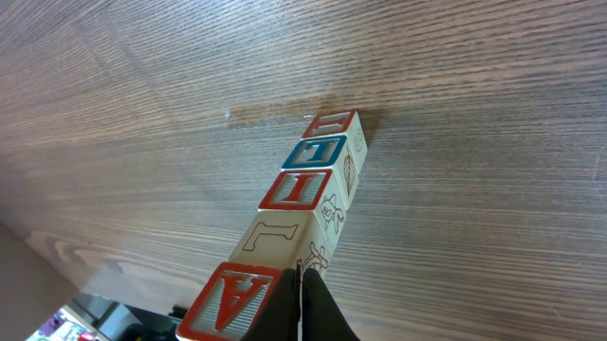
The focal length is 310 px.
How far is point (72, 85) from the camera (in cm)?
27.8
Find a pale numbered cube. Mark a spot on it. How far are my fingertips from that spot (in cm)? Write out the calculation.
Where the fingertips would meet: at (299, 282), depth ≈ 9.5 cm
Pale numbered cube: at (340, 123), depth ≈ 18.3 cm
Ahead = object depth - fingertip depth = 18.3 - 9.5 = 8.8 cm
Right of the fingertips ≈ 2.4 cm
Down from the fingertips ≈ -6.2 cm
Distance = √(ahead² + right² + down²) = √(8.8² + 2.4² + (-6.2)²) = 11.0 cm
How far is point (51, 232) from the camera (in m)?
0.551
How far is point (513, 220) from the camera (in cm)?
20.0
